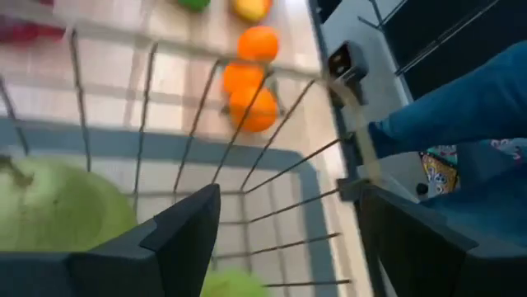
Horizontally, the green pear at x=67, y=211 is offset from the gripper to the left.
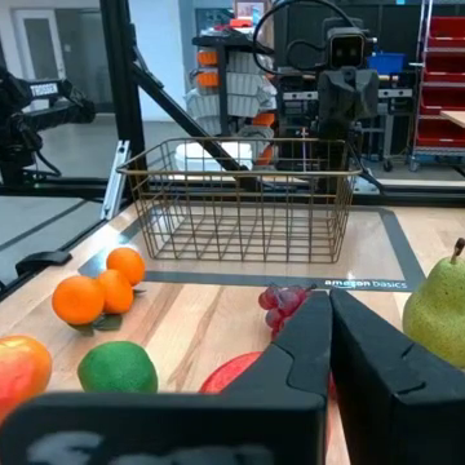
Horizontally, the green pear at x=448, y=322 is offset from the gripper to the right.
